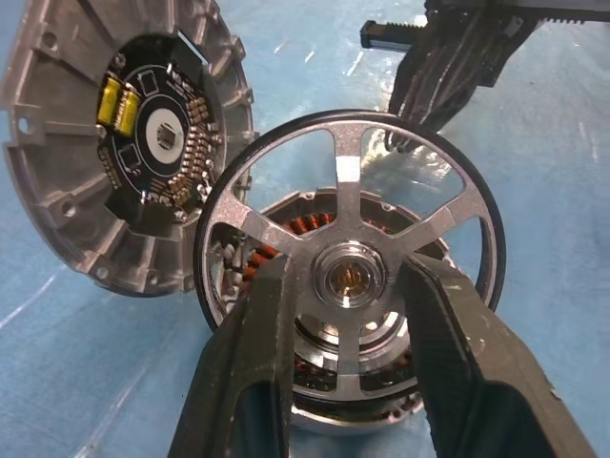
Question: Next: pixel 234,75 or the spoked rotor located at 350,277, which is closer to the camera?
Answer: the spoked rotor located at 350,277

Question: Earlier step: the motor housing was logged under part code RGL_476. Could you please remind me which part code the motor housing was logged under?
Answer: The motor housing was logged under part code RGL_476.

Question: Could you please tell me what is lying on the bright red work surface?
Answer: The work surface is actually blue, and motor parts are lying on it.

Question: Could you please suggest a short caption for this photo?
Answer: Gripper handling a spoked motor part

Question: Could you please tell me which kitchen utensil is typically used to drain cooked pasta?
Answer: A colander

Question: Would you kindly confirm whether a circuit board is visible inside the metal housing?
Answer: Yes, it is visible.

